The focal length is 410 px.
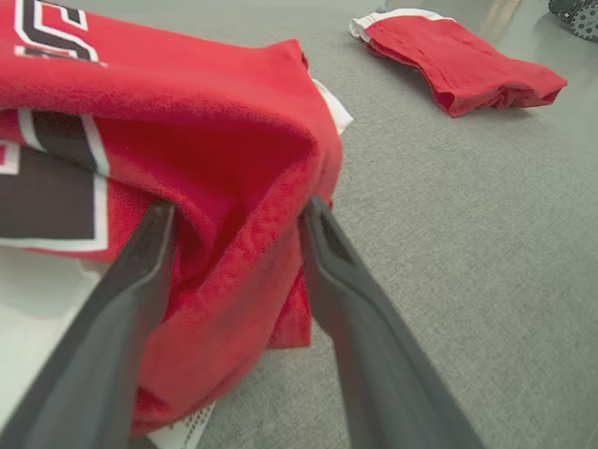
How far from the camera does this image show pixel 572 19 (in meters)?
2.62

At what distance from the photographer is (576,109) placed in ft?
5.69

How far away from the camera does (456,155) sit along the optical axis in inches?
12.71

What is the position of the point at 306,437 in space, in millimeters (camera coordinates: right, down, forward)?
(2, 77, 154)

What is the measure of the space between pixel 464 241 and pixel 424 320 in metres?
0.07

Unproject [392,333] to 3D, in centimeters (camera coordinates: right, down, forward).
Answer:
(1.6, 1.9, 7.6)

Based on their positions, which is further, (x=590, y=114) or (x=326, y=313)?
(x=590, y=114)

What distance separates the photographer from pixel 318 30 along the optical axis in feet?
1.38

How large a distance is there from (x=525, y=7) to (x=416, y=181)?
3.35m

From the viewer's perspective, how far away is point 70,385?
0.06 metres

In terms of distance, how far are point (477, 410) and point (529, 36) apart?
9.009 ft

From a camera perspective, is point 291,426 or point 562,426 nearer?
point 291,426

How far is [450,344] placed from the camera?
0.678ft

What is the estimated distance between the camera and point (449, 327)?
0.21 m

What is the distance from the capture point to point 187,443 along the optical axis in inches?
5.37

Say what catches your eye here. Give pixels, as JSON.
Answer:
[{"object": "jersey", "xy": [26, 107]}]

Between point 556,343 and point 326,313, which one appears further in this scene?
point 556,343

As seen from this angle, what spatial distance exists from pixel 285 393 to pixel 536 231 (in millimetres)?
217
